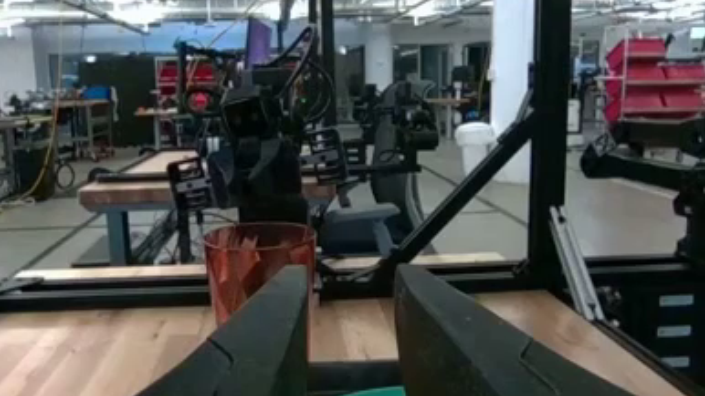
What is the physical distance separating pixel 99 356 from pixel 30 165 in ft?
18.396

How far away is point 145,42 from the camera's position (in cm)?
568.2

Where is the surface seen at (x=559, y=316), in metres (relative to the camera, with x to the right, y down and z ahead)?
(0.240, 0.138, 0.713)

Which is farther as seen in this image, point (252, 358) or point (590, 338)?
point (590, 338)

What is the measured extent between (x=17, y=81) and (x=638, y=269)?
6.200 m

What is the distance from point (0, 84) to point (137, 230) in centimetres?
467.4

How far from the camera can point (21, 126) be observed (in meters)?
5.355

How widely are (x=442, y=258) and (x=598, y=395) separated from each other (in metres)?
0.830

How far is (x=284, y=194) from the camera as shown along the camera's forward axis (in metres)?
0.574

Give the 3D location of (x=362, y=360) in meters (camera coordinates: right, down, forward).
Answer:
(0.008, 0.154, 0.566)

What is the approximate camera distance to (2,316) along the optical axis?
2.342ft

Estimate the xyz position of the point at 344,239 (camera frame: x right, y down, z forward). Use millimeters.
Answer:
(-34, 145, 2060)

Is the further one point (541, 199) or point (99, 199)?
point (99, 199)

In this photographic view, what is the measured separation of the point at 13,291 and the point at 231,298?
479 mm

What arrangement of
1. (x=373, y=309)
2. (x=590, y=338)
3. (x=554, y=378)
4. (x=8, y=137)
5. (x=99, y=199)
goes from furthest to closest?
(x=8, y=137) → (x=99, y=199) → (x=373, y=309) → (x=590, y=338) → (x=554, y=378)

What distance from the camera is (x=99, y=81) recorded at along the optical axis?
5.597 m

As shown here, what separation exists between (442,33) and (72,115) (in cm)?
366.4

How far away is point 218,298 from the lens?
0.456m

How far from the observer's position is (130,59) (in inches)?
218.39

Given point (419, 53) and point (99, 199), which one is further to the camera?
point (419, 53)

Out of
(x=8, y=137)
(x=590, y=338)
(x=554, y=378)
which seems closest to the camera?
(x=554, y=378)

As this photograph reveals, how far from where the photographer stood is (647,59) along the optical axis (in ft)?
17.724

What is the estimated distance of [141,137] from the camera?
5.655 m
